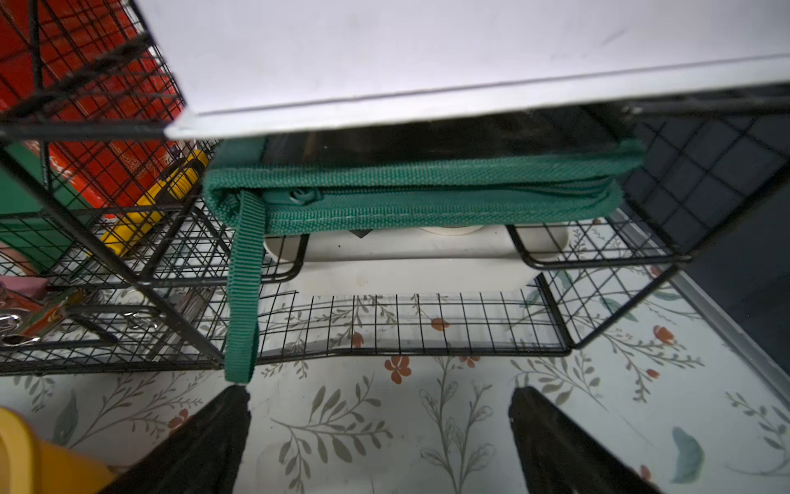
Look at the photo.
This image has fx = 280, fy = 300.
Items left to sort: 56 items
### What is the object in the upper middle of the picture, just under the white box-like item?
It is a green zippered case with a fabric strap hanging from it.

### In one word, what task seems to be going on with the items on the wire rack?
Organizing

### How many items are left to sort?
56 items

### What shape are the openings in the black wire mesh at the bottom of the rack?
Small rectangles

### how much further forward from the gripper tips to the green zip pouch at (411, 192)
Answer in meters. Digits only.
0.053

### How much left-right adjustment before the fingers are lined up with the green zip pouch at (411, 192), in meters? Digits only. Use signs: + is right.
+0.011

